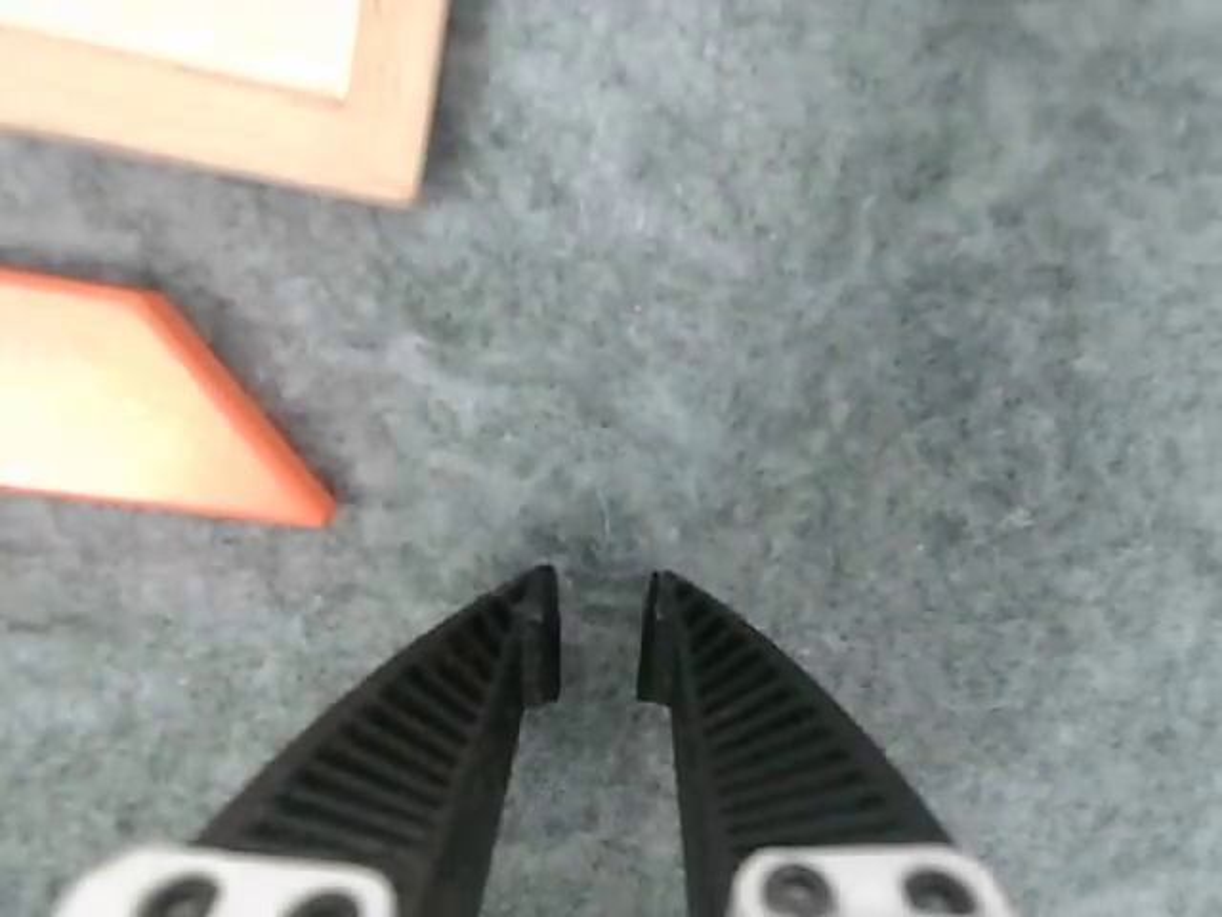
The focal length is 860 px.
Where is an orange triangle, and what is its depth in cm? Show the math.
Position in the image: (121, 409)
Opposite edges: (152, 507), (177, 312)
Span in pixels = √((177 − 152)² + (507 − 312)²) = 197 px
True span ≈ 2.4 cm
Distance from the camera = focal length × true span ÷ span in pixels = 860 × 2.4 ÷ 197 = 10.5 cm
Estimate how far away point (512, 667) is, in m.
0.104
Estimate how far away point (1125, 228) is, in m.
0.128
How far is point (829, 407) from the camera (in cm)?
12.5
